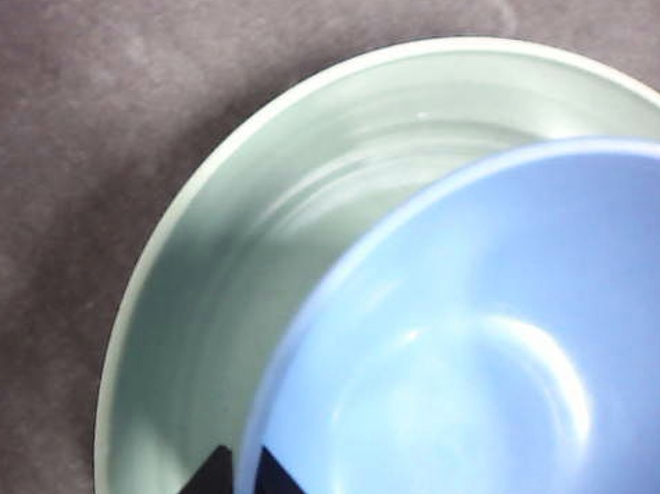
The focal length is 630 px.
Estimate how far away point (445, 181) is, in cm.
11.4
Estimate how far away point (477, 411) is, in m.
0.16
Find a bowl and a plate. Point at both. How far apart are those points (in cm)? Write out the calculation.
Bowl: pixel (482, 423), depth ≈ 16.1 cm
Plate: pixel (232, 271), depth ≈ 15.9 cm
Gap in the image plane ≈ 7.4 cm
Depth gap = 16.1 − 15.9 = 0.2 cm
Total distance = √(gap in the image plane² + depth gap²) = √(7.4² + 0.2²) = 7.4 cm
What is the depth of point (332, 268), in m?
0.11
